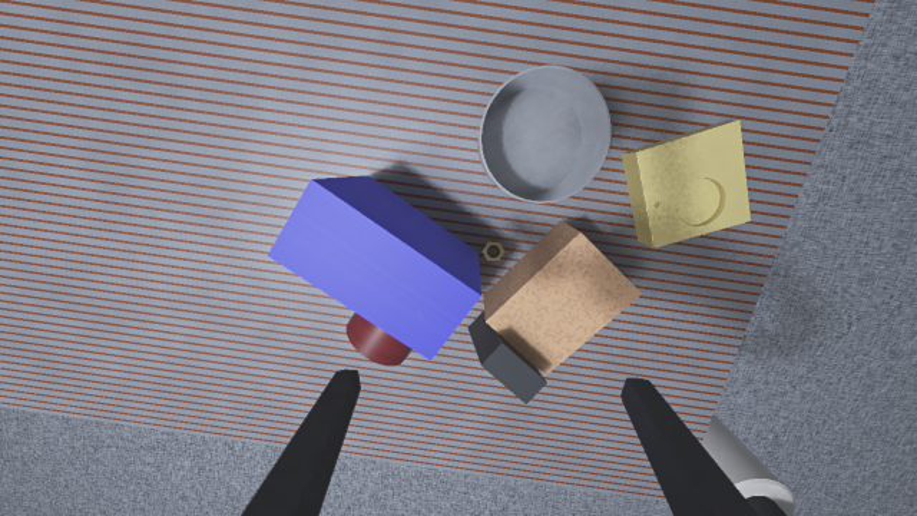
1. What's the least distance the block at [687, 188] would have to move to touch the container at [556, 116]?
3.7 cm
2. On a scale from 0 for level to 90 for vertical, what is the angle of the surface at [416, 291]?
0°
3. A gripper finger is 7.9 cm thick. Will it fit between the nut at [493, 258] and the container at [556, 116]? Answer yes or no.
no
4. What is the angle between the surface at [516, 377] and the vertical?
79°
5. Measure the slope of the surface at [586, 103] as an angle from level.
90°
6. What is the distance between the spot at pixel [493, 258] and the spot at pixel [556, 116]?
14.1 cm
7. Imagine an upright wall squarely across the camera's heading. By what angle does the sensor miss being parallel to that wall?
75°
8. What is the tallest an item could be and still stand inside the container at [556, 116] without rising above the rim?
6.2 cm
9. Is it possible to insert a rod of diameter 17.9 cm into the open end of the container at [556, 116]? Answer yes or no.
no
